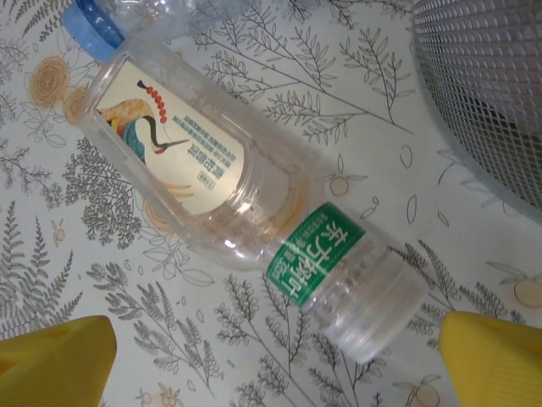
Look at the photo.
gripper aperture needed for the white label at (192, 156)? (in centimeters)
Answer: 2.9 cm
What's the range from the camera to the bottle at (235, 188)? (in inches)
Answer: The bottle at (235, 188) sits about 4.6 in away.
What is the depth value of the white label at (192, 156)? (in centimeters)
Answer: 12.3 cm or so.
